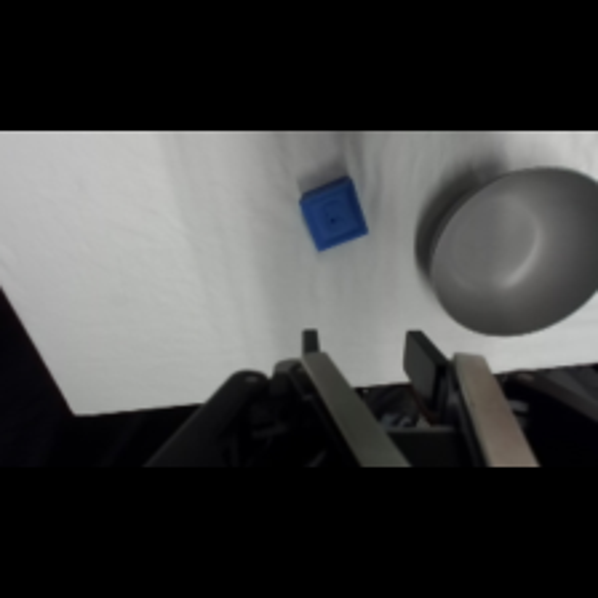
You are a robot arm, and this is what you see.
the blue cube at pixel (332, 214) depth (from camera) - 32.6 cm
viewer distance to the grey bowl at pixel (513, 254) - 37.8 cm
direct distance the blue cube at pixel (332, 214)–the grey bowl at pixel (513, 254) - 22.7 cm
foreground pick, the surface at (294, 172) vs the surface at (270, 324) - the surface at (294, 172)
